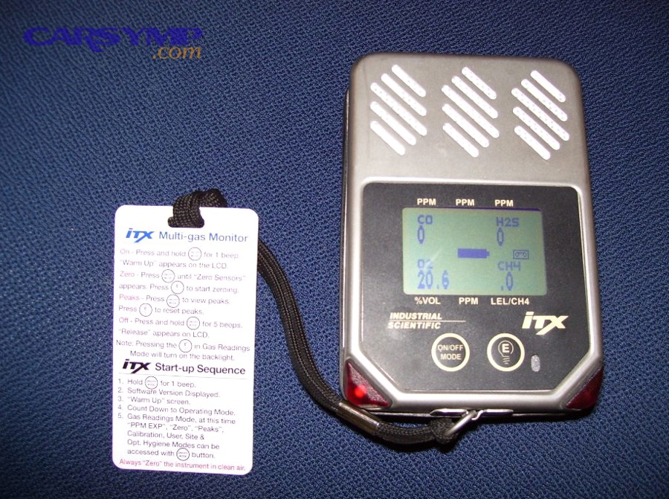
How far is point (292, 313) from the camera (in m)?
0.240
